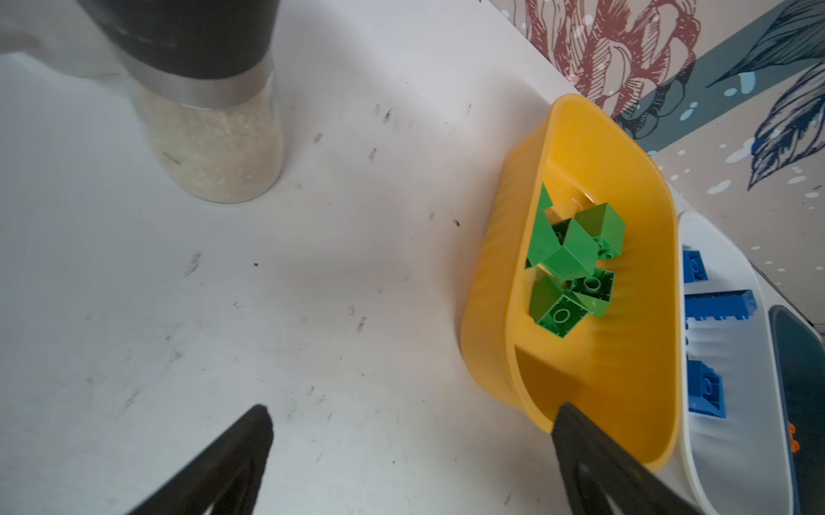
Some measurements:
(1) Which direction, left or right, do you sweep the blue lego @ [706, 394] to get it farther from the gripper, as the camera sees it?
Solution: Right.
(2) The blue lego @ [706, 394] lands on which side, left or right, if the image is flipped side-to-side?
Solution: Left.
